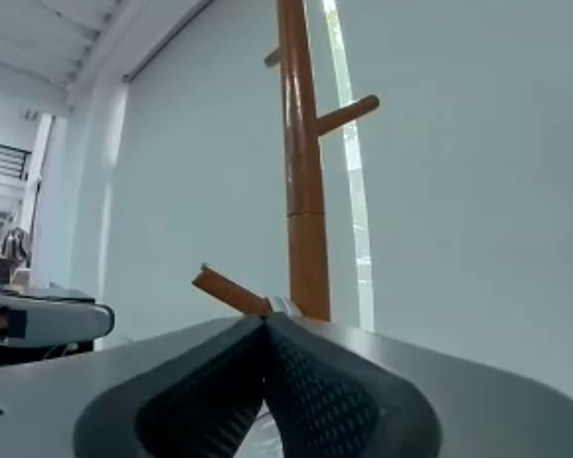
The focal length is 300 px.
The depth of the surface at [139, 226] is 1.46 metres.
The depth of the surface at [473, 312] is 0.52 metres.
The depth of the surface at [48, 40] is 1.70 metres.
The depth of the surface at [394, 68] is 0.65 metres.
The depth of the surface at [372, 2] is 0.69 metres.
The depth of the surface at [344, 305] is 0.70 metres.
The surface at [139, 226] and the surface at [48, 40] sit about 1.92 metres from each other.
